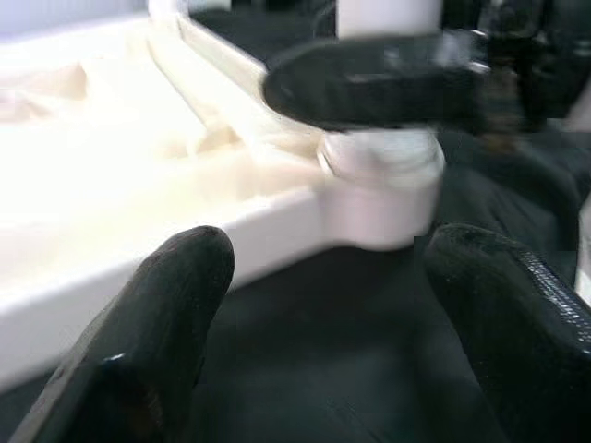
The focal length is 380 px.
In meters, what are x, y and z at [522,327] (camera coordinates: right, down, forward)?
(0.039, 0.018, 0.063)

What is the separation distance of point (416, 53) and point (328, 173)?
0.077 metres

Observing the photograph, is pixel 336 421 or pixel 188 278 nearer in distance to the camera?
pixel 188 278

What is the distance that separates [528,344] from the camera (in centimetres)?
6.2

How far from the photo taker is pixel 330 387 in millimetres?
140

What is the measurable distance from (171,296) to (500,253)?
0.063 metres

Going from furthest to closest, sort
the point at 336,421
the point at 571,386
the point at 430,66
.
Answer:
the point at 336,421 → the point at 430,66 → the point at 571,386

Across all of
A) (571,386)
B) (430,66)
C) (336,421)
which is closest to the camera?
(571,386)

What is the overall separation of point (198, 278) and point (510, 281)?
2.34 inches

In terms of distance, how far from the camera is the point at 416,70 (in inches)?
3.43

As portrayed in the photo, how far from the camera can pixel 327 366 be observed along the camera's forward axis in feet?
0.477

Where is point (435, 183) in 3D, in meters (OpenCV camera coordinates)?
(0.062, -0.018, 0.166)

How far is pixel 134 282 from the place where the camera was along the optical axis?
0.068m

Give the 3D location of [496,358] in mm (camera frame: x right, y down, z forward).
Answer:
(38, 25, 70)

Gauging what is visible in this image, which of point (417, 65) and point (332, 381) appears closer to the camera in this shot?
point (417, 65)

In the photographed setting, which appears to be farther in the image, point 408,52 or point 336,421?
point 336,421

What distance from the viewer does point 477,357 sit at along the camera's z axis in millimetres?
77

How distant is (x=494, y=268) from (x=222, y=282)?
0.060 metres

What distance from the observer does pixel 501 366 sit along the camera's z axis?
0.069 metres

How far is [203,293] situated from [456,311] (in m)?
0.056

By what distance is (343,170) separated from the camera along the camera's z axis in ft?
0.518

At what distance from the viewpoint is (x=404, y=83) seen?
0.089 metres
